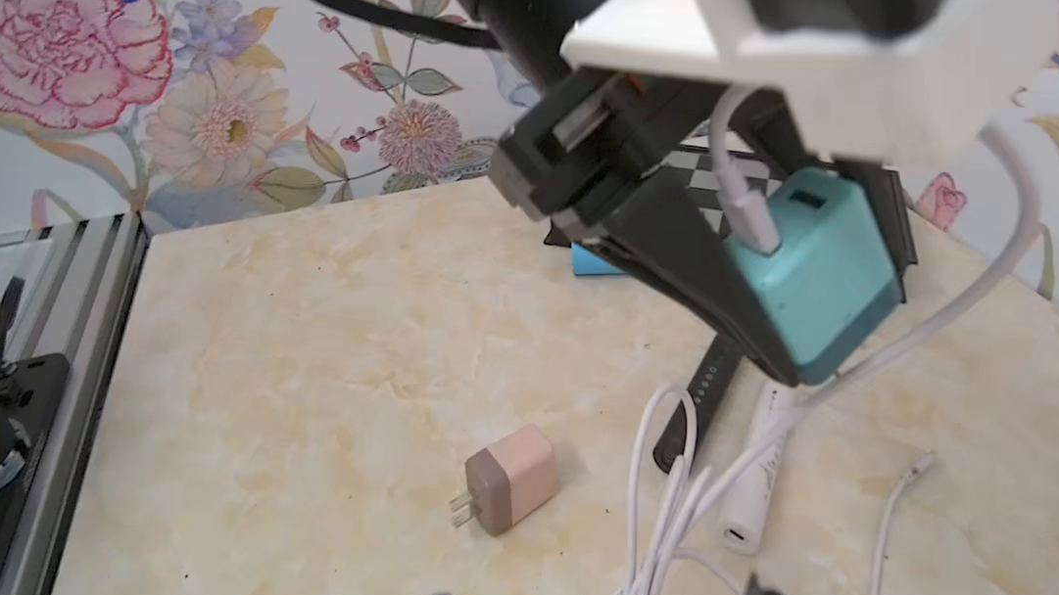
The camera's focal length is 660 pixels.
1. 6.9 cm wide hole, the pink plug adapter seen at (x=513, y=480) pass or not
Yes.
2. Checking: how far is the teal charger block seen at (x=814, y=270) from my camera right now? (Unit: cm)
About 16.6 cm.
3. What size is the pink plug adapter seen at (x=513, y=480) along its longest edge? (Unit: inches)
About 2.8 in.
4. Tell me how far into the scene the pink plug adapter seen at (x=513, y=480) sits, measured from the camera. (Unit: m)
About 0.355 m.
